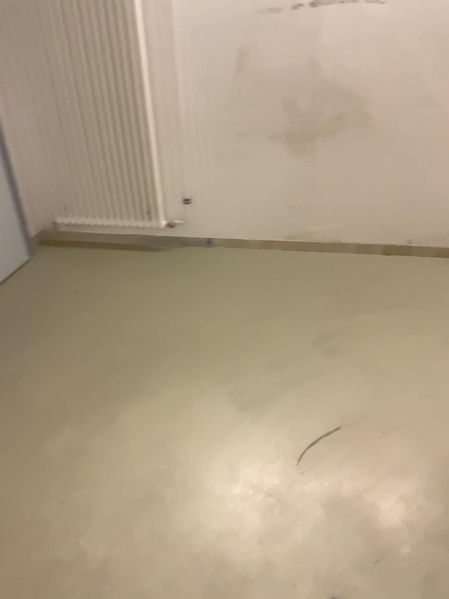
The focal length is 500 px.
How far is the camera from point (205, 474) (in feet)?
5.74

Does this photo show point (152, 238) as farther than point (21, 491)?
Yes

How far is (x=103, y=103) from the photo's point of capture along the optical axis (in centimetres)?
276

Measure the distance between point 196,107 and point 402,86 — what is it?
1.09 meters

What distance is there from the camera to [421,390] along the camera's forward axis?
2049mm

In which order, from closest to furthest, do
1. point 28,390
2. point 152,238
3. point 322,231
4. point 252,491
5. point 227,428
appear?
1. point 252,491
2. point 227,428
3. point 28,390
4. point 322,231
5. point 152,238

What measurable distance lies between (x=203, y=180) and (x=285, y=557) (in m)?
2.12

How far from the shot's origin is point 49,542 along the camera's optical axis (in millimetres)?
1552

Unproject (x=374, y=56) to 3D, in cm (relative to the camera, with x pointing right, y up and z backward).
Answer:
(76, 119, -250)

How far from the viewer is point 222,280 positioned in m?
2.87

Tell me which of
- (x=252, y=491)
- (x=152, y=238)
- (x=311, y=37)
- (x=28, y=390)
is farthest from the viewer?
(x=152, y=238)

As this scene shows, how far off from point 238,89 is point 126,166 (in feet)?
2.61

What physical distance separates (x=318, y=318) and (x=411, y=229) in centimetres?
92

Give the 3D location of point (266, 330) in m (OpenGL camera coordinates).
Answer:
(0.21, -0.18, -2.46)

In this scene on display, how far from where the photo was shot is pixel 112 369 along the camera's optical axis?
2240 mm

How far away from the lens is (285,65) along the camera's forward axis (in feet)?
8.47

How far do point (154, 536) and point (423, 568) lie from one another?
807 mm

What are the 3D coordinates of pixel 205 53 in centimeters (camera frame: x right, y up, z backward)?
(-9, 126, -261)

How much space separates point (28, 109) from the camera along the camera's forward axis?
2.85 m

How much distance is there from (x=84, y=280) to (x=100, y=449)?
130 cm

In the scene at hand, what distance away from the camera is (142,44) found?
2.63m

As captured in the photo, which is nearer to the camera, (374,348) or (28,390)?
(28,390)
